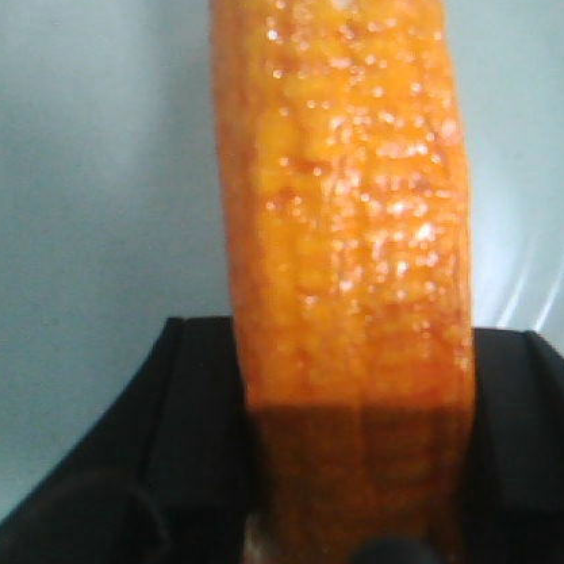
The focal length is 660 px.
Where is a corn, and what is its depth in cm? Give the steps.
Location: (344, 171)
Edge pixels: (228, 256), (468, 234)
Apparent size = √((468 - 228)² + (256 - 234)²) = 241 px
Real size ≈ 3.2 cm
Depth = focal length · real size / apparent size = 660 · 3.2 / 241 = 8.8 cm
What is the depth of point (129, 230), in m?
0.128
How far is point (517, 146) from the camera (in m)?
0.139
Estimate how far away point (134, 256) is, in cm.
12.9
